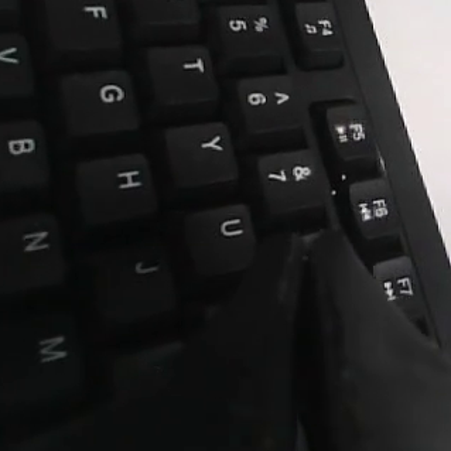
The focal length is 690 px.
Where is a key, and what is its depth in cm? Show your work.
Location: (19, 258)
Edge pixels: (11, 219), (25, 292)
Span in pixels = sqrt((25 - 11)^2 + (292 - 219)^2) = 74 px
Real span ≈ 1.4 cm
Depth = focal length * real span / span in pixels = 690 * 1.4 / 74 = 13.1 cm
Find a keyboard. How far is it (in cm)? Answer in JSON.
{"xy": [116, 75], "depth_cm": 14.7}
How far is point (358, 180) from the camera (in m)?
0.16
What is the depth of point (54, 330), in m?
0.12
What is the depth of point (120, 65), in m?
0.15
